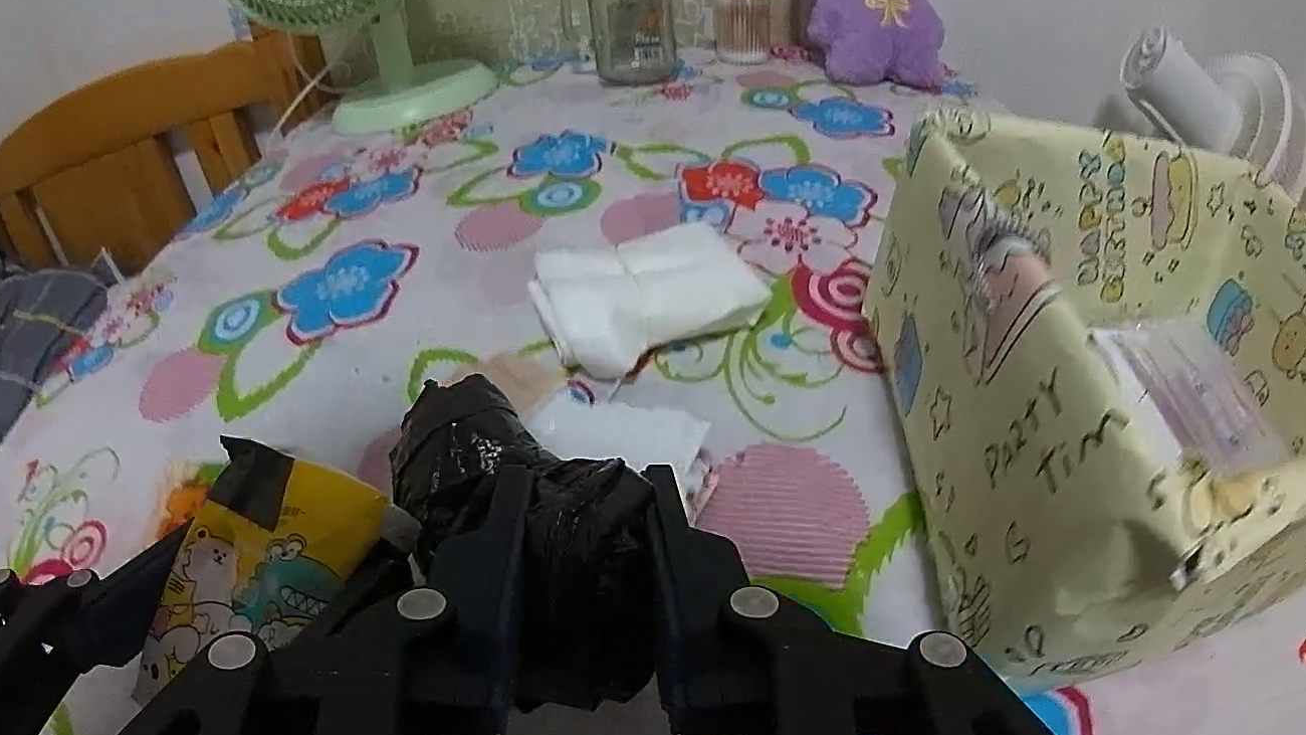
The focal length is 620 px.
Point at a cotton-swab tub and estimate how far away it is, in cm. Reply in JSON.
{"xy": [745, 23], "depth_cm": 53.0}
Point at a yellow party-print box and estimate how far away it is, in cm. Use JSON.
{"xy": [1016, 495], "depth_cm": 10.4}
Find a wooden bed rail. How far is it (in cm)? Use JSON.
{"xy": [118, 154], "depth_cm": 71.0}
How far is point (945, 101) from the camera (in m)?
0.449
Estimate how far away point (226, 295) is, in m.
0.335
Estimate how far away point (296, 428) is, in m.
0.239
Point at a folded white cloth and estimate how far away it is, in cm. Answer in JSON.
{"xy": [650, 295], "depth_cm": 23.6}
